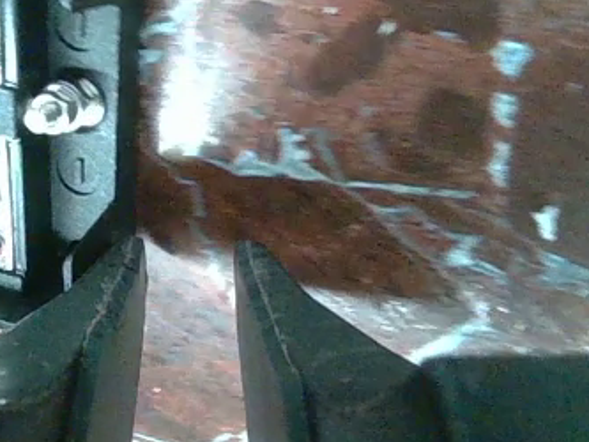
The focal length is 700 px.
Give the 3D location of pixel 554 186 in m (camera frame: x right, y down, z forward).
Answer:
(0.047, -0.007, 0.134)

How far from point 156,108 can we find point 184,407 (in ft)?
0.258

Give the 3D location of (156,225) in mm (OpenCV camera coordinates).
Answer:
(-31, 1, 154)

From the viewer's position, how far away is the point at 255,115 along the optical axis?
0.452ft

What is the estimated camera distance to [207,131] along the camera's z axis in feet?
0.463

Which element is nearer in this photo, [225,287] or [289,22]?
[289,22]

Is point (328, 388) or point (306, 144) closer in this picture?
point (328, 388)

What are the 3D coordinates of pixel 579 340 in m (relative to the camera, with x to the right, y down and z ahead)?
(0.055, 0.023, 0.147)

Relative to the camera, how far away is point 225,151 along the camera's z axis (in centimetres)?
14.2

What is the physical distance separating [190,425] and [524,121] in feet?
0.358

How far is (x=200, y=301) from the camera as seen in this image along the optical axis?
0.161 metres

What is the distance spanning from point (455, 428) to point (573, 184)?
0.110 meters

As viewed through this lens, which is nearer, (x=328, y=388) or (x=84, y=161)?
(x=328, y=388)

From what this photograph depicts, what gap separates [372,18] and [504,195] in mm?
42

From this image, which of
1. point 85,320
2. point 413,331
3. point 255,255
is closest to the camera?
point 85,320

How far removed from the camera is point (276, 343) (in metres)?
0.087

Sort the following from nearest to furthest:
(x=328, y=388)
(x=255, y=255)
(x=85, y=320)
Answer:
(x=328, y=388), (x=85, y=320), (x=255, y=255)

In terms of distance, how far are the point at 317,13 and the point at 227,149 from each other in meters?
0.033

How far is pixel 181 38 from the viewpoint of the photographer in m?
0.133

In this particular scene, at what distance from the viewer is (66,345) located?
8.3 cm

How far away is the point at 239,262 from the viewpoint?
0.413 ft

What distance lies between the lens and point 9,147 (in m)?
0.123

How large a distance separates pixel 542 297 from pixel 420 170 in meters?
0.035
